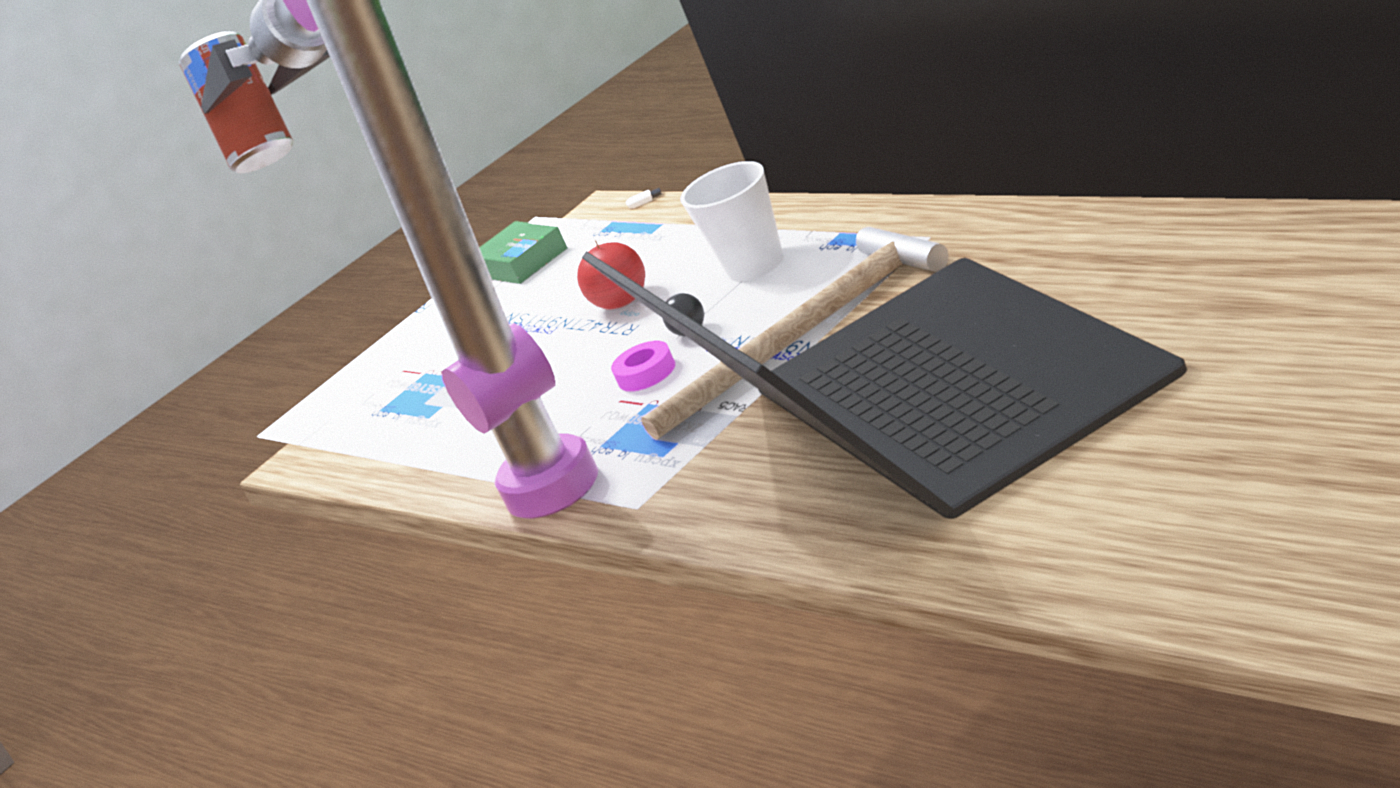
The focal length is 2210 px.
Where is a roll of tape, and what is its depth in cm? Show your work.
Position in the image: (643, 365)
Edges: (615, 378), (671, 353)
Span in the image = sqrt((671 - 615)^2 + (378 - 353)^2) = 61 px
Real span: about 5.8 cm
Distance from the camera = focal length * real span / span in the image = 2210 * 5.8 / 61 = 210.1 cm
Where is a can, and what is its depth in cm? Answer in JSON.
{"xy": [241, 113], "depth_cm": 208.6}
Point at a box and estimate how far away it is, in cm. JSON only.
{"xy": [522, 251], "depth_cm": 243.5}
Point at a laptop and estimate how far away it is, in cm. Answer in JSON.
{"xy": [951, 380], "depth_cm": 187.4}
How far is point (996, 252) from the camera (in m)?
2.072
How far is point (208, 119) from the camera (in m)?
2.104
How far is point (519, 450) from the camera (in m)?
1.953
